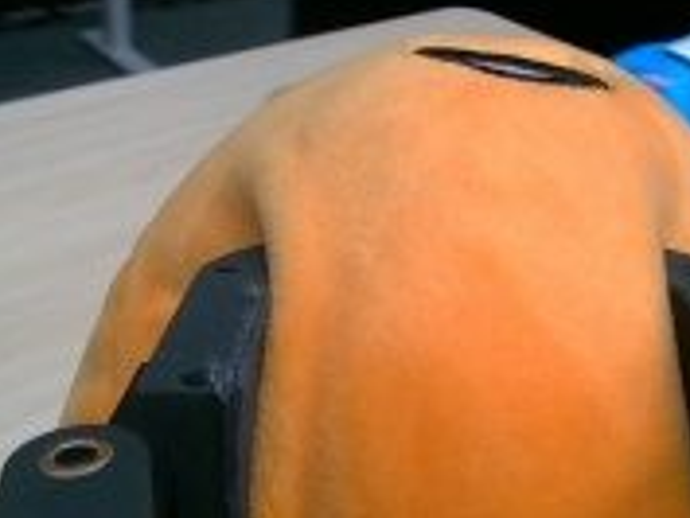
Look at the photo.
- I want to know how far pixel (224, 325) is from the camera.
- Roughly 82 mm
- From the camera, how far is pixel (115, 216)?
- Roughly 402 mm
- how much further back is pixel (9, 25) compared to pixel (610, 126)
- Roughly 2214 mm
